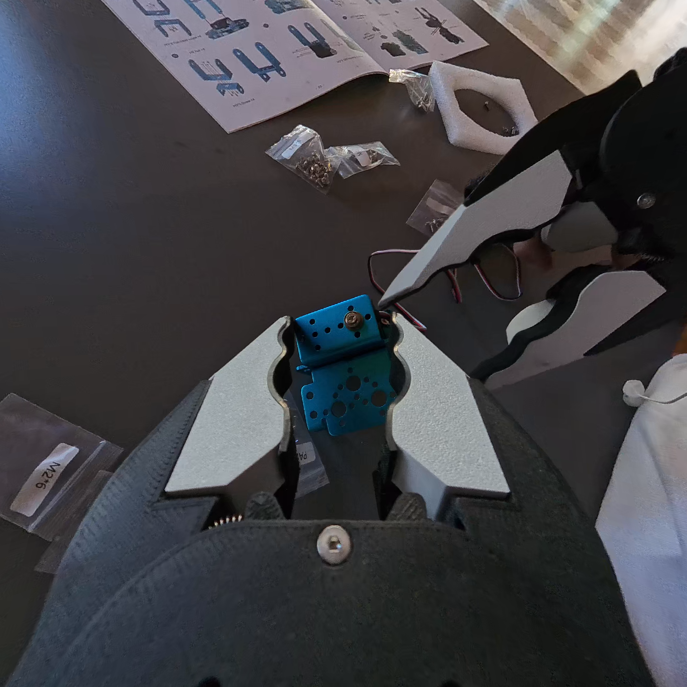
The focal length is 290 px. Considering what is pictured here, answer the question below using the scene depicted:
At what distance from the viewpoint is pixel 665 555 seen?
0.155 m

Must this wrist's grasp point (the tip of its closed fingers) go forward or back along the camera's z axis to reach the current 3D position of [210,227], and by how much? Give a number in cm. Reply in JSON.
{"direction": "forward", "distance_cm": 4.6}

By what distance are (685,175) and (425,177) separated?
0.626 feet

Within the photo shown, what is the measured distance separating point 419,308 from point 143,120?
25.1 centimetres

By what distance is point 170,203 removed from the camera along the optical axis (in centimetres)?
19.8

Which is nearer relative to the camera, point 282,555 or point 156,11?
point 282,555

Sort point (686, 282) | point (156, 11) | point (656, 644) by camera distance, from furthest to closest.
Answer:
1. point (156, 11)
2. point (656, 644)
3. point (686, 282)

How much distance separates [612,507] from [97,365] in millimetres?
320

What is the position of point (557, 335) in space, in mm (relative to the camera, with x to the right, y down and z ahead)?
(104, -4, 140)

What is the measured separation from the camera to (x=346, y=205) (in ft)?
0.774

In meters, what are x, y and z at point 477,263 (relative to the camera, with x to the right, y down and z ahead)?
(0.113, -0.068, 0.243)

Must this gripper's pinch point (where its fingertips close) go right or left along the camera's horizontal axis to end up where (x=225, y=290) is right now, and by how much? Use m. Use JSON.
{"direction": "left", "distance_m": 0.075}

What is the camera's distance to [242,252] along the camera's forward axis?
199 mm

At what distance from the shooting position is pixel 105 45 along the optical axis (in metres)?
0.235

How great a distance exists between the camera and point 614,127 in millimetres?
114

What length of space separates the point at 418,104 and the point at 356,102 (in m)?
0.068

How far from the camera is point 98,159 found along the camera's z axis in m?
0.197

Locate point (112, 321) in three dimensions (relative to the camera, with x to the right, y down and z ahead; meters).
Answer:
(-0.131, -0.012, 0.163)

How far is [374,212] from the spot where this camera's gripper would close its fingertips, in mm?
133

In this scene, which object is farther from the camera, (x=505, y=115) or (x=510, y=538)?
(x=505, y=115)

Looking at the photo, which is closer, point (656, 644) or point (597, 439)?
point (656, 644)

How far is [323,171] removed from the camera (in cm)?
23.6

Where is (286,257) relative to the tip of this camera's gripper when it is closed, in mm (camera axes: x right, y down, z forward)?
(-40, -47, 53)

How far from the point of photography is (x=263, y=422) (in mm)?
78

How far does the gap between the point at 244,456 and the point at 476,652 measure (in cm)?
5.4

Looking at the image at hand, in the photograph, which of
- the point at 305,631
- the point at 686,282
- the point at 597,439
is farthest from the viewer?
the point at 597,439

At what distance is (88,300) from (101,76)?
195mm
